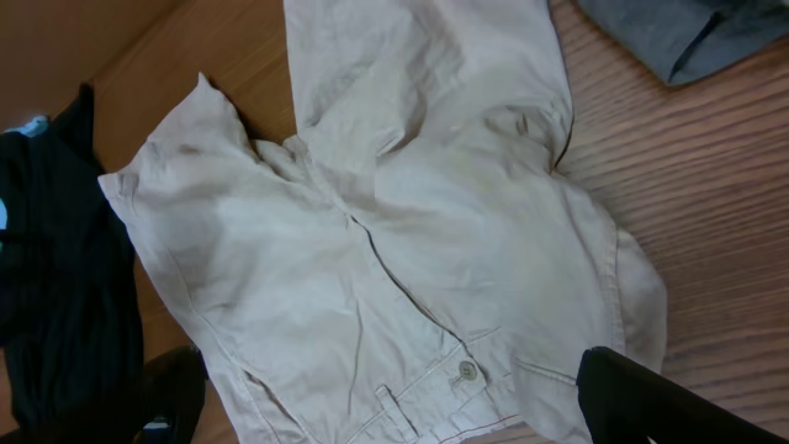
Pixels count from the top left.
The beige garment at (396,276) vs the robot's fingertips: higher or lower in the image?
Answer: Higher.
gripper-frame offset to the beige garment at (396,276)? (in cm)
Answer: 0.3 cm right, 13.7 cm down, 25.4 cm forward.
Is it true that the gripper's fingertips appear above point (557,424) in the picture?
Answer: Yes.
